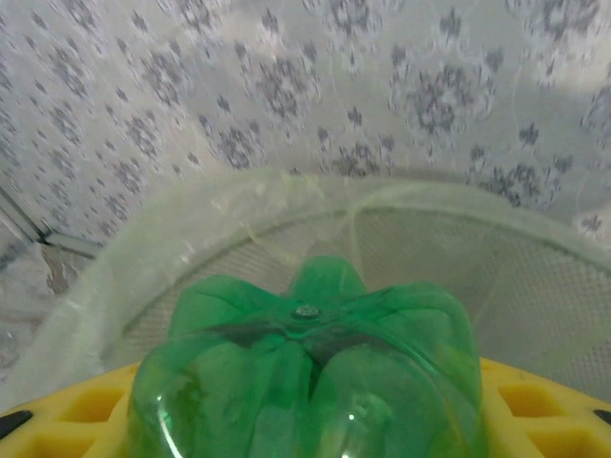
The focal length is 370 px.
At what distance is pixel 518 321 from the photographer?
0.200 m

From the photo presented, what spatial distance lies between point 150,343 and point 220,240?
5.6 centimetres

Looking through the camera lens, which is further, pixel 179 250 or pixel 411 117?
pixel 411 117

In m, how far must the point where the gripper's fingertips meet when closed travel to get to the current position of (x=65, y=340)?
0.106

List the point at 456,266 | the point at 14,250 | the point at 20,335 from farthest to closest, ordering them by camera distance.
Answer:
the point at 14,250, the point at 20,335, the point at 456,266

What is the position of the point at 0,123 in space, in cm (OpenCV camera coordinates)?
(-39.7, -13.7, 47.8)

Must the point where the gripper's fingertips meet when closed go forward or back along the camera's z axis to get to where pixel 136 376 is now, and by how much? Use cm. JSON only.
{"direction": "back", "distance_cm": 1.7}

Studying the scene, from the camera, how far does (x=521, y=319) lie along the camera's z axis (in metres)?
0.198

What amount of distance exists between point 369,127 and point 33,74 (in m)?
0.357

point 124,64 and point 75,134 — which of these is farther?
point 75,134

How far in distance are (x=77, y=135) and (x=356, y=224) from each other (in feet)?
1.277

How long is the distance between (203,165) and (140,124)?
0.244ft

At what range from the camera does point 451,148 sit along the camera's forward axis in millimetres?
264

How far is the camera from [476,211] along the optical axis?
0.183 m

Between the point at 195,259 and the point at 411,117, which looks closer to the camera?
the point at 195,259

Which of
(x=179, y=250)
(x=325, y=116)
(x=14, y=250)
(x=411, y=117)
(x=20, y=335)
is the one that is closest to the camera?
(x=179, y=250)

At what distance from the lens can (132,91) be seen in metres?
0.345

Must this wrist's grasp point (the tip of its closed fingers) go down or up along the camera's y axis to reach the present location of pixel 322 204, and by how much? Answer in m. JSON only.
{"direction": "up", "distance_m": 0.048}

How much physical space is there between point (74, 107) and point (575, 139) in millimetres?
453

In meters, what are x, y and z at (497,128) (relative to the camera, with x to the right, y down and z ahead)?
(0.124, -0.066, 0.241)

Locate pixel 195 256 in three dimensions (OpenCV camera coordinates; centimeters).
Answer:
(-5.4, 1.3, 17.9)

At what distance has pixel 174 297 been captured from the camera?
0.574ft

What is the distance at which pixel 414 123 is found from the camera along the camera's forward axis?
26.1cm

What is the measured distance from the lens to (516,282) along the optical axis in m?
0.188

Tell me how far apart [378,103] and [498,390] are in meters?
0.226

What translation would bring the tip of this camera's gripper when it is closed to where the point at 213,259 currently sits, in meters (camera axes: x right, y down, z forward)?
(-0.048, -0.021, 0.092)

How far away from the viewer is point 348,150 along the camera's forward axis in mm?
299
